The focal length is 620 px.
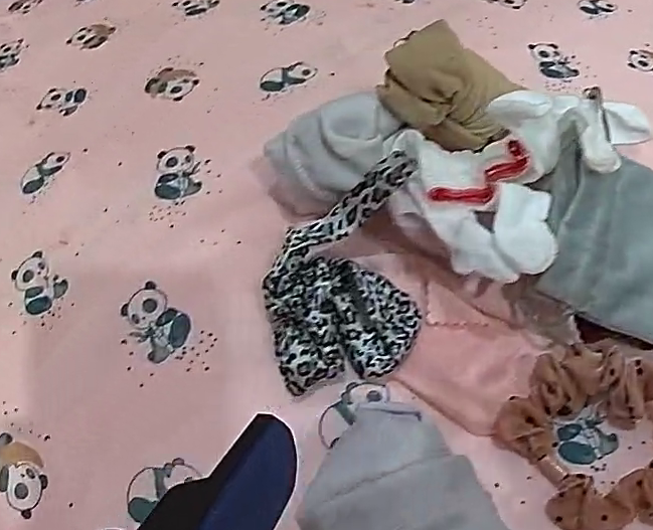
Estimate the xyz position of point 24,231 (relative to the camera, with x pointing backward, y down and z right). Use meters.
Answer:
(-0.291, -0.015, -0.158)

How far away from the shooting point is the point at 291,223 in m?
0.279

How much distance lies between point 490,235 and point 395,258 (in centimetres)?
5.6

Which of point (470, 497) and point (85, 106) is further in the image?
point (85, 106)

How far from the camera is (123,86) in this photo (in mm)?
350

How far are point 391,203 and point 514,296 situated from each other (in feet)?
0.195

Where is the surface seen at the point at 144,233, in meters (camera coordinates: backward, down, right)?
(-0.282, -0.013, -0.086)

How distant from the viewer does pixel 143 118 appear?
330mm

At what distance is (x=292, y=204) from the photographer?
0.284 metres

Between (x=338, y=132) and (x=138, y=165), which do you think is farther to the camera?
(x=138, y=165)

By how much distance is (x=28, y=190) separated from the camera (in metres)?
0.306

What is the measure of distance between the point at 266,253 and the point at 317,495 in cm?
11.5

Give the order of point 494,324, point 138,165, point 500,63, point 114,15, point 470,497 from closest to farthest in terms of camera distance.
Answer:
point 470,497
point 494,324
point 138,165
point 500,63
point 114,15

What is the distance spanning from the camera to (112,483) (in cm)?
21.7

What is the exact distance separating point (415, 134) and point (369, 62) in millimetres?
110

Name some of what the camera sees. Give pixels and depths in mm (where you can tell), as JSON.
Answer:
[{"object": "grey folded sock", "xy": [399, 514], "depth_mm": 168}, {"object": "leopard-print band", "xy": [339, 313]}, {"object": "tan roll", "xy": [438, 86], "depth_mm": 239}, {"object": "grey pouch", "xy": [639, 270], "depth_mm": 212}, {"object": "panda-print table", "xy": [10, 209], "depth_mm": 300}, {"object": "brown scrunchie", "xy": [601, 440], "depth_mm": 208}]

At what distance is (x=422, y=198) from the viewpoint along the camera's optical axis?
0.224 metres

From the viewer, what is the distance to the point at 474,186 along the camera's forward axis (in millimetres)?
221
